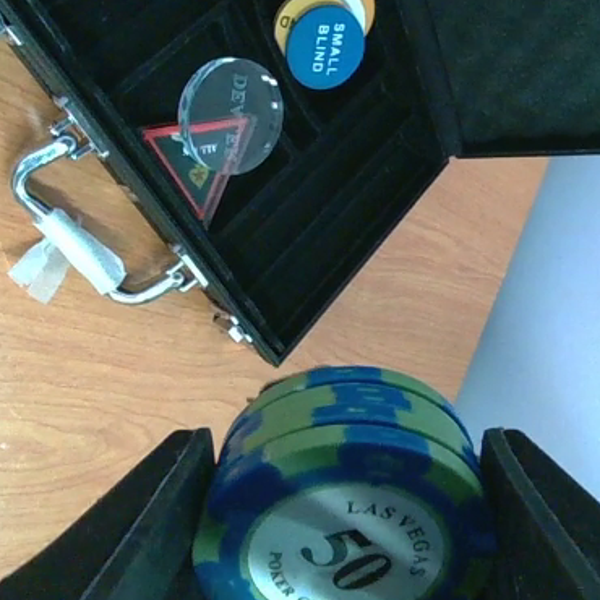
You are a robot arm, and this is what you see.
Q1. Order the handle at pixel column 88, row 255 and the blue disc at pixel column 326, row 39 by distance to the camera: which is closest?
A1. the handle

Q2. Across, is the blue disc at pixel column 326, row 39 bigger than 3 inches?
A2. no

